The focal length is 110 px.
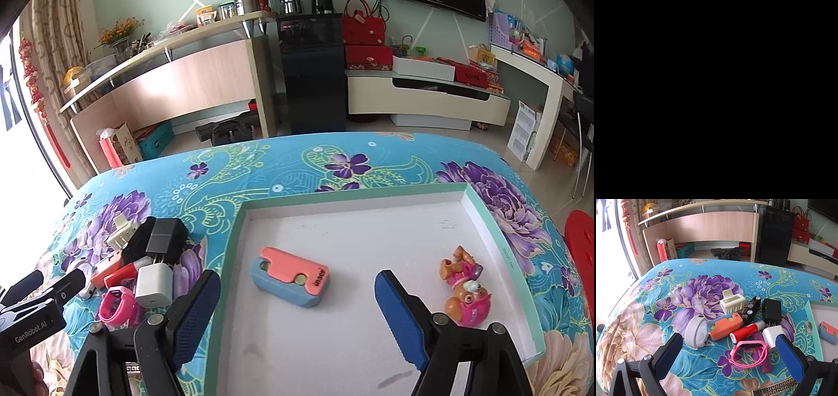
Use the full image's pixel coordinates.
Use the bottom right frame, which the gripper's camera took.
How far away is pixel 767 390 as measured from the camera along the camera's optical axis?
11.2 cm

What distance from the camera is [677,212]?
4.125ft

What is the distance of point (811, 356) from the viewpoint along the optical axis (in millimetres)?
54

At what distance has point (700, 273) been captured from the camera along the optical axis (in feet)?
1.207

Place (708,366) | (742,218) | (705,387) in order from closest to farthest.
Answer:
(705,387) → (708,366) → (742,218)

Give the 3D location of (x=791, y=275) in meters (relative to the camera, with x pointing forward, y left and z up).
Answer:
(0.323, -0.261, 0.082)

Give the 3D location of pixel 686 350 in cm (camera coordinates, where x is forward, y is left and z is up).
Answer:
(18.8, 5.9, -9.9)

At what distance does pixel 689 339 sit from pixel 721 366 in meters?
0.072

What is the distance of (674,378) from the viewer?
0.147 meters

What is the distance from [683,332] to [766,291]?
0.230m

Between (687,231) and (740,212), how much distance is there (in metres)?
0.730

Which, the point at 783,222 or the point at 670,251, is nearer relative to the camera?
the point at 783,222

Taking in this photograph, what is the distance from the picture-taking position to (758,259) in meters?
1.256

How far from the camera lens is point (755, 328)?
0.196m

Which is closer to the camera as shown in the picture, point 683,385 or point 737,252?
point 683,385

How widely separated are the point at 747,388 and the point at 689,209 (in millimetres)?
1837

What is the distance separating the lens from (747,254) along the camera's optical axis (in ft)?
4.263
